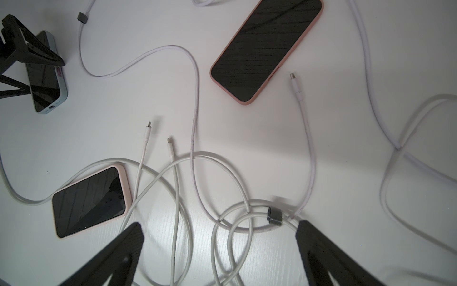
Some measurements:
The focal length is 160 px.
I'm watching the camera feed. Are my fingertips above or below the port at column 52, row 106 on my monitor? Below
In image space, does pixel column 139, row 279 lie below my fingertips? Yes
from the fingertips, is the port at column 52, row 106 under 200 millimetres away No
